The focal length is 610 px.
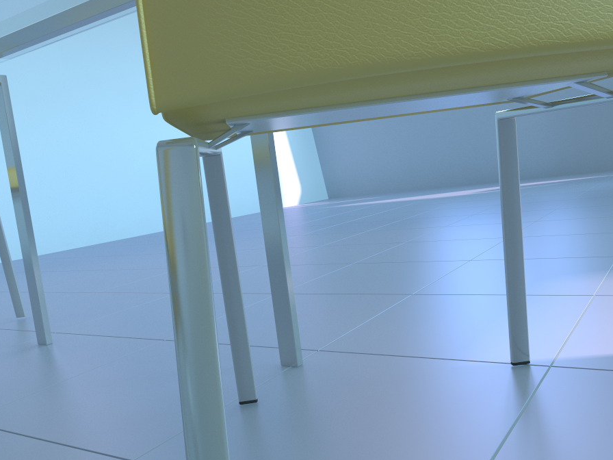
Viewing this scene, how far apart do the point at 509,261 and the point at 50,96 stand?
11.7 ft

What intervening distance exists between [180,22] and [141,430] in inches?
21.8

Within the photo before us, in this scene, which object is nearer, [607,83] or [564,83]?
[564,83]

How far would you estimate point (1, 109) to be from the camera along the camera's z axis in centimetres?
121

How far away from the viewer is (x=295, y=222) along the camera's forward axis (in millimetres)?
3667

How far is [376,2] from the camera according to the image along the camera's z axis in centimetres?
33

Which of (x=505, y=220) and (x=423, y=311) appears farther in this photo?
(x=423, y=311)

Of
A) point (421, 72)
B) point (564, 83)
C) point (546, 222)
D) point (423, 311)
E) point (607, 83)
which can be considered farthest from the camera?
point (607, 83)

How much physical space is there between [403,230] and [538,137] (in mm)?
2963

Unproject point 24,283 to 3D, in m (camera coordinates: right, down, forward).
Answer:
(-1.10, 0.21, 2.35)

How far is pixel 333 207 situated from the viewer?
15.1 ft

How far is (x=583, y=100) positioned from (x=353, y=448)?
1.30ft

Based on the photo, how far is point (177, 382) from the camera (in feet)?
2.96

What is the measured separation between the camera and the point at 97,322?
1422 mm

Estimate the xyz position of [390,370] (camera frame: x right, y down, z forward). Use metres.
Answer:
(0.12, 0.19, 0.84)

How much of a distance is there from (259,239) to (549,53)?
2.59 metres

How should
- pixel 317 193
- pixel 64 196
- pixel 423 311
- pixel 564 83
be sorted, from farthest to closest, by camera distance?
1. pixel 317 193
2. pixel 64 196
3. pixel 423 311
4. pixel 564 83

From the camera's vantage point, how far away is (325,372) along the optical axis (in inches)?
34.2

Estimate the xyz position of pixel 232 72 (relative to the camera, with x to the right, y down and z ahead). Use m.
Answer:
(-0.04, -0.09, 0.34)

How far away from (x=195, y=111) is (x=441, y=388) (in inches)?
20.3

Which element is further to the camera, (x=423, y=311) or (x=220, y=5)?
(x=423, y=311)

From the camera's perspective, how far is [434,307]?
46.0 inches

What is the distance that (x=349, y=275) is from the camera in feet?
5.32
